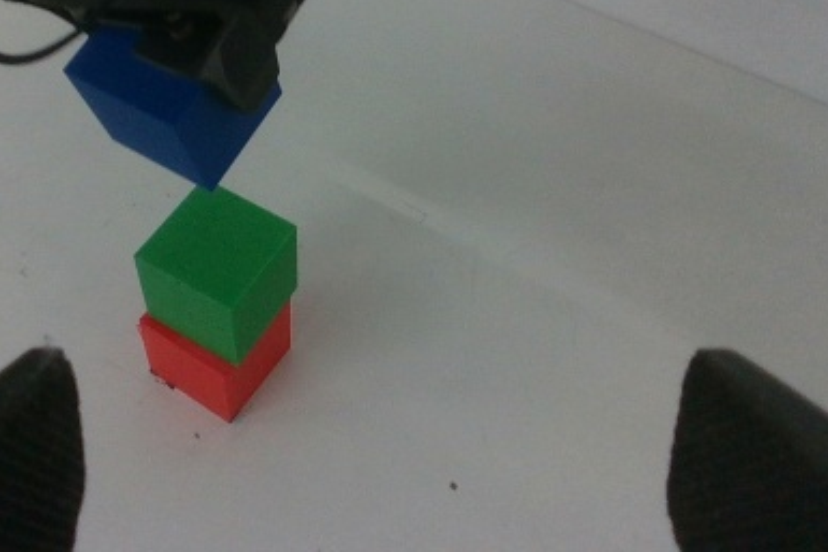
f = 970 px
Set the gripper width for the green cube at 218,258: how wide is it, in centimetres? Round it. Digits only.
6
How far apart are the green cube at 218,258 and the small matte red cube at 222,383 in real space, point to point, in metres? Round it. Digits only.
0.07
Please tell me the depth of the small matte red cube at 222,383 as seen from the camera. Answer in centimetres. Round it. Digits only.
44
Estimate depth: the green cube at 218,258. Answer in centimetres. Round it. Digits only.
40
